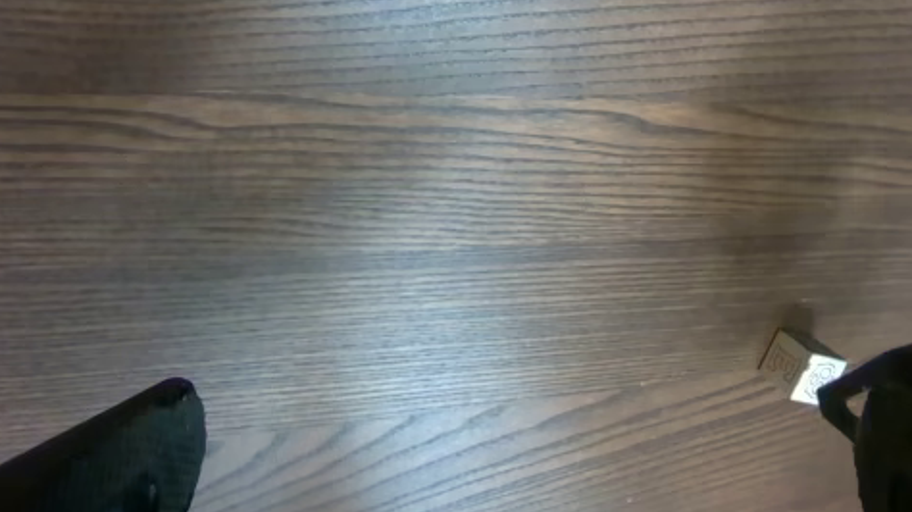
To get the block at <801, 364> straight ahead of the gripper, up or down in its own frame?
down
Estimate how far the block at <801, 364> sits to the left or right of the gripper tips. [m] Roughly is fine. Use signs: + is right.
+0.16
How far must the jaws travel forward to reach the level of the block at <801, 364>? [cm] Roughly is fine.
21
